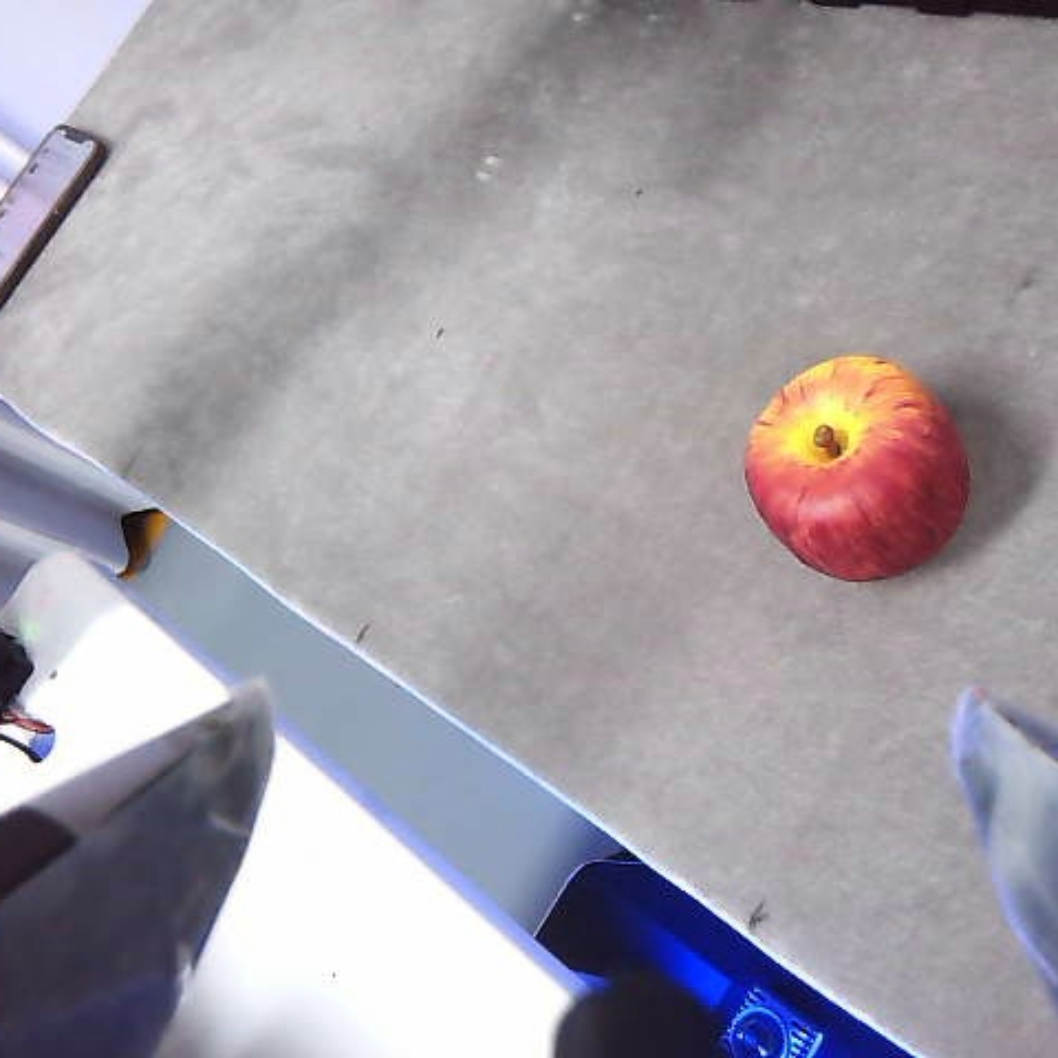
<question>Which way could the apple located at <856, 457> slide in the image and risk hitting the phone located at <67, 159>, left or right?</question>
<answer>left</answer>
<question>Suppose someone exchanges the positions of the phone located at <67, 159> and the apple located at <856, 457>; where would the phone located at <67, 159> sit relative to the apple located at <856, 457> in the photo, left or right?</question>
<answer>right</answer>
<question>A gripper starting at the camera moves straight at a fixed speed. Which of the apple located at <856, 457> or the phone located at <67, 159> takes less time to reach?</question>
<answer>the apple</answer>
<question>Suppose the phone located at <67, 159> and the apple located at <856, 457> traded spots. Would the phone located at <67, 159> then be farther from the camera than the apple located at <856, 457>?</question>
<answer>no</answer>
